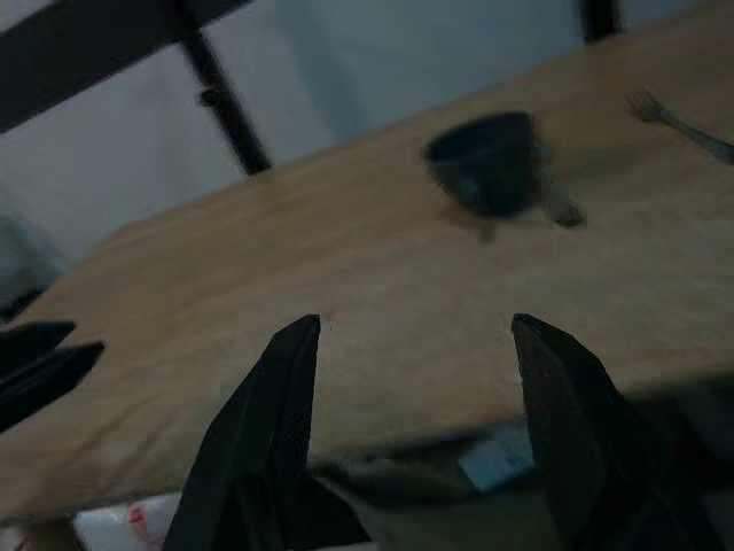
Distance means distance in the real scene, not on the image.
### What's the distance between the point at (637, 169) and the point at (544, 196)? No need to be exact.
~7 centimetres

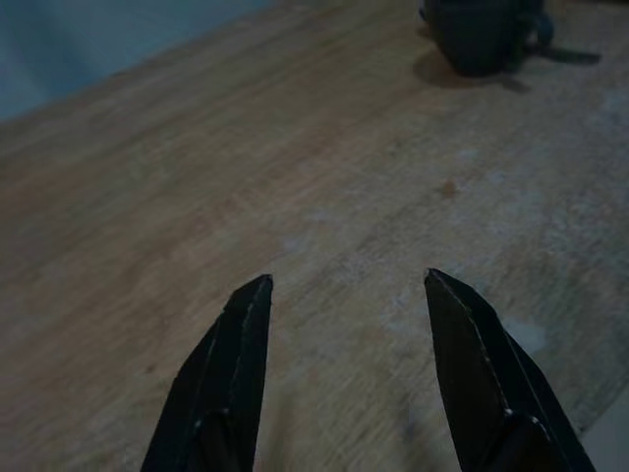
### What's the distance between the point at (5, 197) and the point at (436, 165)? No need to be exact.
~38 centimetres

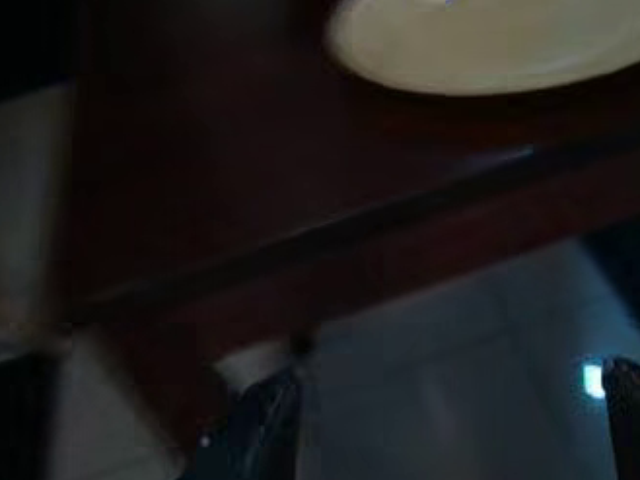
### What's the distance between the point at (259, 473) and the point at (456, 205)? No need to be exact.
~29 centimetres

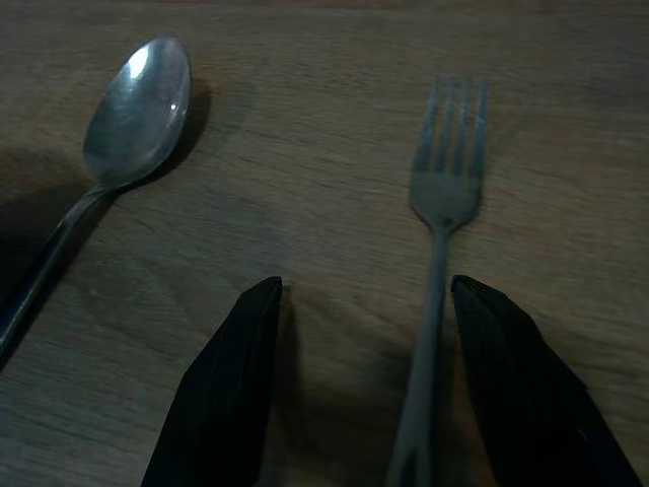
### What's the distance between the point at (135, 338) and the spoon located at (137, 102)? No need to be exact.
~9 centimetres

